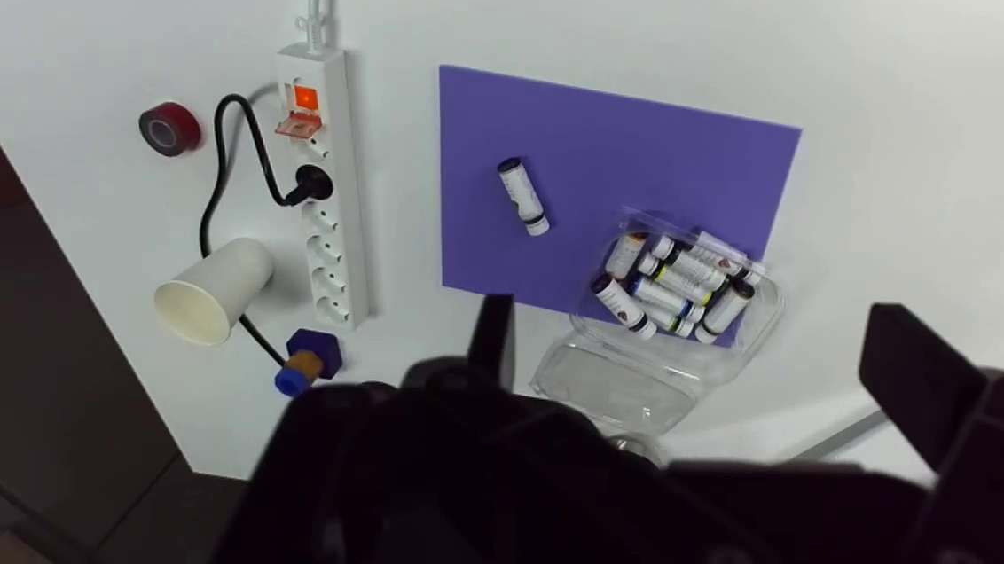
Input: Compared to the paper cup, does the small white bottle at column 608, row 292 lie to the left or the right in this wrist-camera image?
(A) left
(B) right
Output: B
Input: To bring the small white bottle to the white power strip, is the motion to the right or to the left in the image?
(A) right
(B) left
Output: B
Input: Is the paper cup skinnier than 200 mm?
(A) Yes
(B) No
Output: A
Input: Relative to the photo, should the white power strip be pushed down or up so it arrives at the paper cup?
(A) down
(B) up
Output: A
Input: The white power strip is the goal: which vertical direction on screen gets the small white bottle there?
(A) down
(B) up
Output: B
